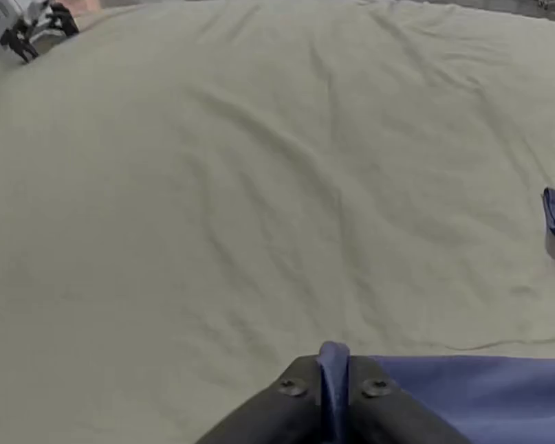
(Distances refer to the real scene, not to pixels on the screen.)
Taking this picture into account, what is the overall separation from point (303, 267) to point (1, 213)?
0.296m

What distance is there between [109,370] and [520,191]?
355mm

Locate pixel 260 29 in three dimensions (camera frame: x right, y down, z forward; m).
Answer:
(-0.036, -0.322, 0.604)

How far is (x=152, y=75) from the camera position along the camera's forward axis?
19.68 inches

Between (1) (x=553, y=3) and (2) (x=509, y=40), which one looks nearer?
(2) (x=509, y=40)

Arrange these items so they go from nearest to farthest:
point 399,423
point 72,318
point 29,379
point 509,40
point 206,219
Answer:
point 399,423, point 29,379, point 72,318, point 206,219, point 509,40

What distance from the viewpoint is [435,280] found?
25.1 centimetres

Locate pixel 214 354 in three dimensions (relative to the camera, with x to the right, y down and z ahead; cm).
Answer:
(-3.9, 8.0, 22.8)

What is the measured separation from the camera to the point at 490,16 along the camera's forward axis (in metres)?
0.681

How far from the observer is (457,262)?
260 millimetres

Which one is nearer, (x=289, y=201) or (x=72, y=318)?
(x=72, y=318)

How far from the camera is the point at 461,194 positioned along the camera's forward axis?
30.6 cm

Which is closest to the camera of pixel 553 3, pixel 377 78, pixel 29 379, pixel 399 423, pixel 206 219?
pixel 399 423

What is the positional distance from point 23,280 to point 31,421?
0.116 meters

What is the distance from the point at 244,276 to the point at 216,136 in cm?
17.4

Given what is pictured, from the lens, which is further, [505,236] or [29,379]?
[505,236]

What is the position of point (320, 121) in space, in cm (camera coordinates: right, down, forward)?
(4.4, -10.4, 39.3)

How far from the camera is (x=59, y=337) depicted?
0.237 metres

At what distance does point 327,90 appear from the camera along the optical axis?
1.446ft

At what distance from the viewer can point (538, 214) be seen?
28.3 centimetres

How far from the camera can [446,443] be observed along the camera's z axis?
6.5 cm

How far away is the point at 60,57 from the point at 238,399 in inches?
26.32
